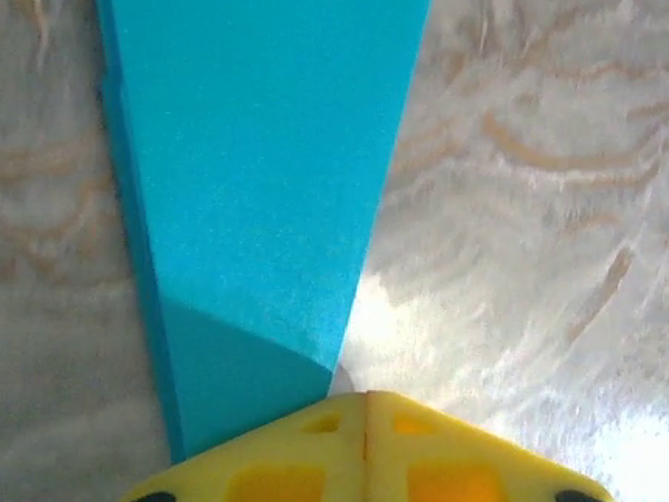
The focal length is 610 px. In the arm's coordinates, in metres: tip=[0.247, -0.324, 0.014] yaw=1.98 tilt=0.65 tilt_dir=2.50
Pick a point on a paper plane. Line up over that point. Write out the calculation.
Paper plane: at (269, 61)
Going straight down, the gripper lands at: (354, 426)
Offset right in the picture ≈ -0.015 m
Offset up in the picture ≈ 0.054 m
Picture right, in the arm's axes = (cos(yaw), sin(yaw)) = (cos(1.98), sin(1.98)) = (-0.398, 0.917)
Picture up, in the arm's axes = (-sin(yaw), cos(yaw)) = (-0.917, -0.398)
Move = offset right · picture right + offset up · picture up = -0.015 · (-0.398, 0.917) + 0.054 · (-0.917, -0.398) = (-0.044, -0.035) m
New position = tip + move = (0.247, -0.324) + (-0.044, -0.035) = (0.203, -0.359) m
Length of the move = √((-0.044)² + (-0.035)²) = 0.056 m
Lined up to begin with (within 0.02 m)? 0.056 ≥ 0.02, so no
